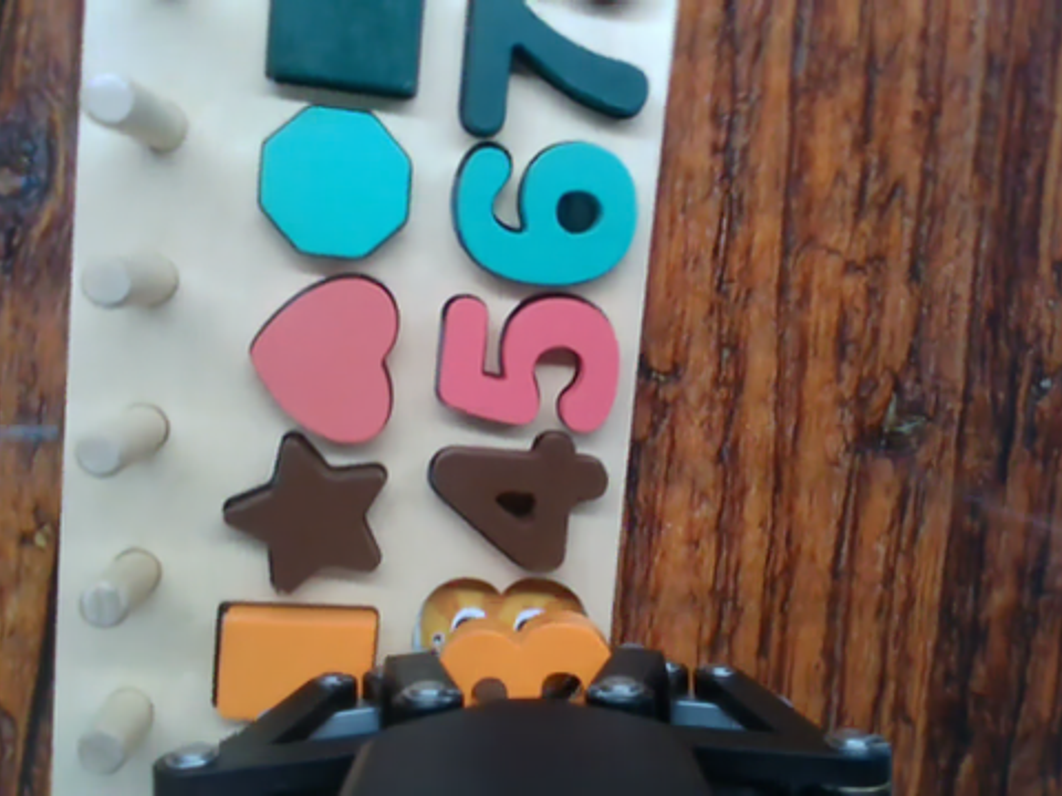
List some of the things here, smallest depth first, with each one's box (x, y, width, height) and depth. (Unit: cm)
- turquoise octagon block: [259, 106, 153, 153]; 24.4 cm
- dark green number seven: [460, 0, 188, 137]; 24.5 cm
- pink heart block: [250, 276, 148, 168]; 24.9 cm
- wooden puzzle board: [53, 0, 624, 796]; 25.2 cm
- brown star block: [223, 433, 164, 160]; 25.5 cm
- pink number five: [438, 296, 182, 137]; 25.6 cm
- turquoise number six: [454, 142, 183, 145]; 25.6 cm
- orange rectangle block: [212, 604, 166, 117]; 25.7 cm
- brown star block: [429, 431, 179, 142]; 26.5 cm

